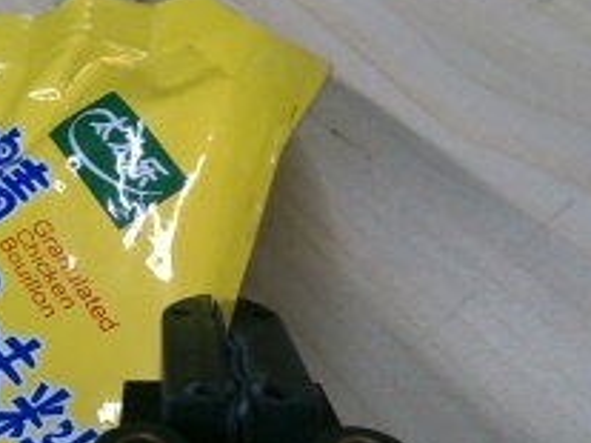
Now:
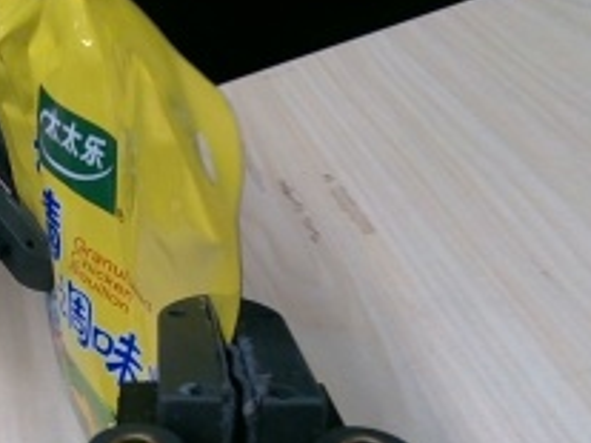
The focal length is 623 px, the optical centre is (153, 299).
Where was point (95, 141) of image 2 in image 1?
moved
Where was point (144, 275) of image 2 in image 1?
moved
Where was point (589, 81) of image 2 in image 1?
out of view
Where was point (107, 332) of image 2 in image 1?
moved
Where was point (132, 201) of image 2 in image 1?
moved
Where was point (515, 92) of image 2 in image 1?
out of view
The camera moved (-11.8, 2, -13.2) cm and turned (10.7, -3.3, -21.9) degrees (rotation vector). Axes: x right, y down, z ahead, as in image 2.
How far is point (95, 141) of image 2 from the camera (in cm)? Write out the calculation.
Match in image 1: it moved, so can't triangulate
Estimated depth ~ 12.7 cm
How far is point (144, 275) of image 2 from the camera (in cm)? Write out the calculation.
Match in image 1: it moved, so can't triangulate
Estimated depth ~ 12.8 cm
